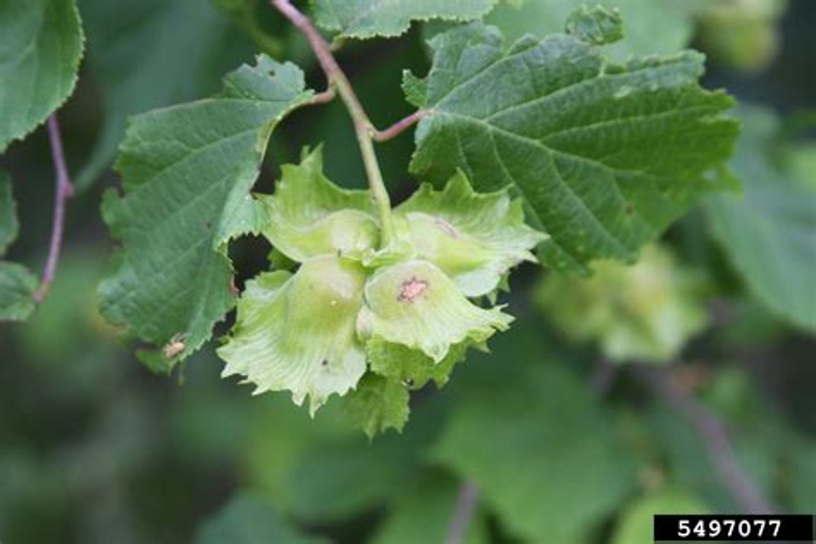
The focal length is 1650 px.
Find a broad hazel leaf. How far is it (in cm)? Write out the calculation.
Location: (572, 135)
Edges: (414, 93), (720, 173)
Apparent size = sqrt((720 - 414)^2 + (173 - 93)^2) = 316 px
Real size ≈ 5.6 cm
Distance from the camera = focal length * real size / apparent size = 1650 * 5.6 / 316 = 29.2 cm
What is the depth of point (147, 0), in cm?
39.4
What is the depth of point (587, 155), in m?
0.297
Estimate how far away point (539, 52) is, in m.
0.287
